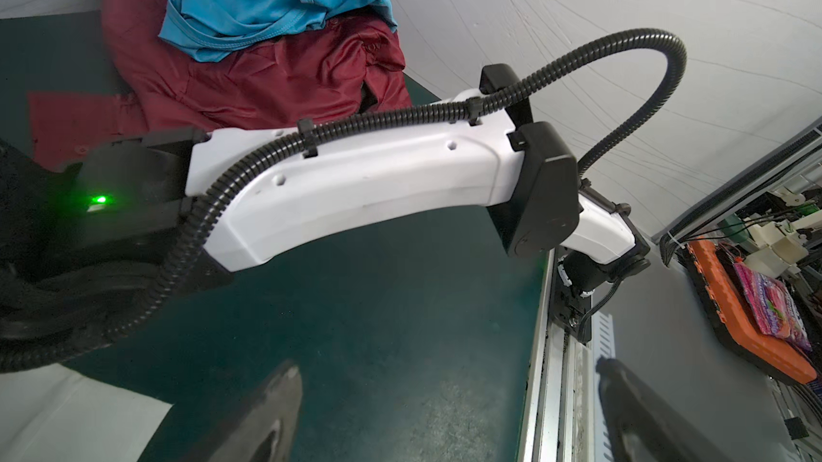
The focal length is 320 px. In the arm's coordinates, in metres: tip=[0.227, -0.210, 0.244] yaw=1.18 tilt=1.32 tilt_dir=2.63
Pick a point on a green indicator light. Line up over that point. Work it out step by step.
Green indicator light: at (99, 199)
Going straight down, the gripper lands: below the picture
Gap right in the picture ≈ -0.140 m
Gap up in the picture ≈ 0.071 m
Picture right, in the arm's axes = (cos(yaw), sin(yaw)) = (cos(1.18), sin(1.18)) = (0.381, 0.925)
Picture up, in the arm's axes = (-sin(yaw), cos(yaw)) = (-0.925, 0.381)
Move = gap right * picture right + gap up * picture up = -0.140 * (0.381, 0.925) + 0.071 * (-0.925, 0.381) = (-0.119, -0.102) m
Target = tip + move = (0.227, -0.210) + (-0.119, -0.102) = (0.108, -0.312) m
Length of the move = sqrt((-0.119)^2 + (-0.102)^2) = 0.157 m
Already lined up (within 0.02 m)? 0.157 >= 0.02, so no
